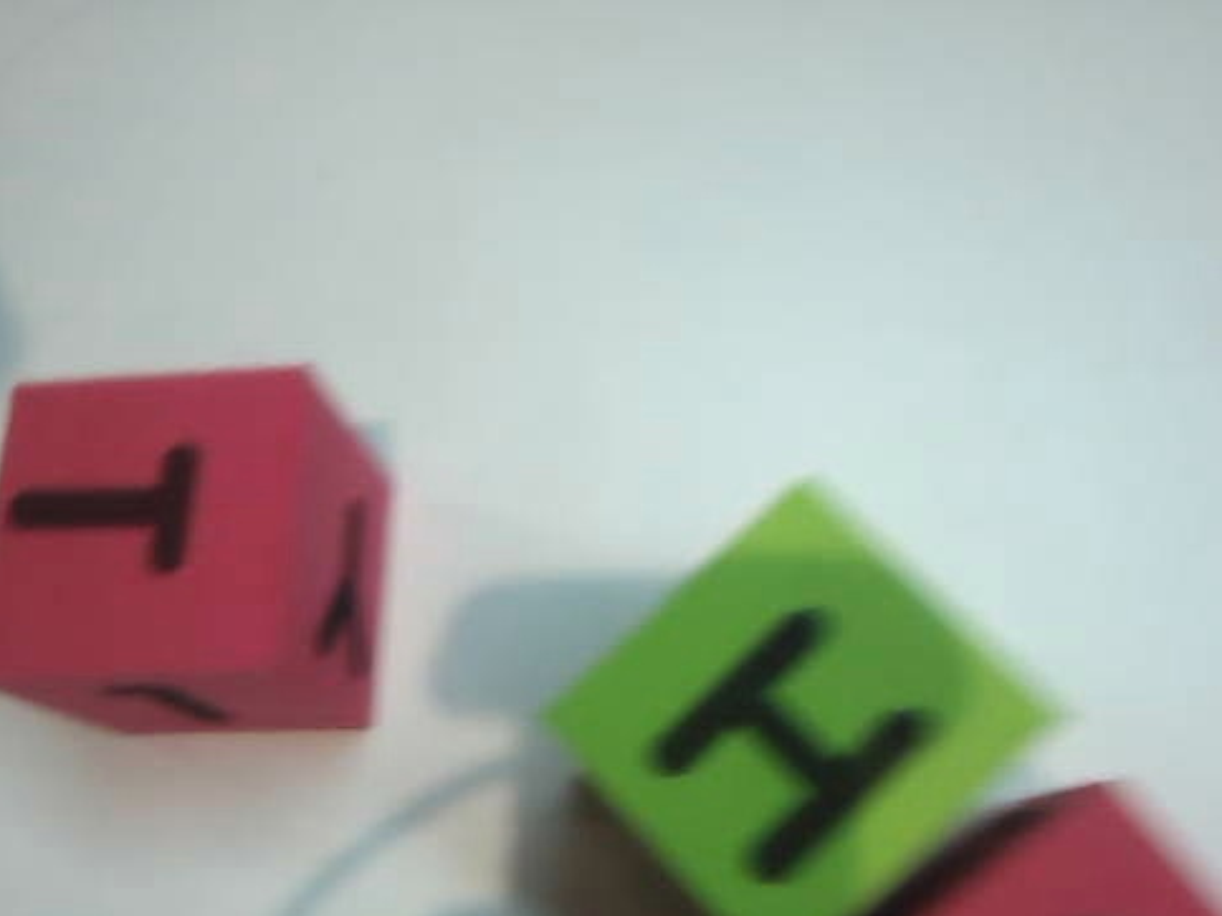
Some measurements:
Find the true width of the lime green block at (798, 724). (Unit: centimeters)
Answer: 5.2 cm
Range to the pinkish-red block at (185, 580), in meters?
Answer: 0.178 m
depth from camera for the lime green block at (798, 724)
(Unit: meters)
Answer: 0.159 m
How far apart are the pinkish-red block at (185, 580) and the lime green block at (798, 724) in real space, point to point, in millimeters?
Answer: 95 mm
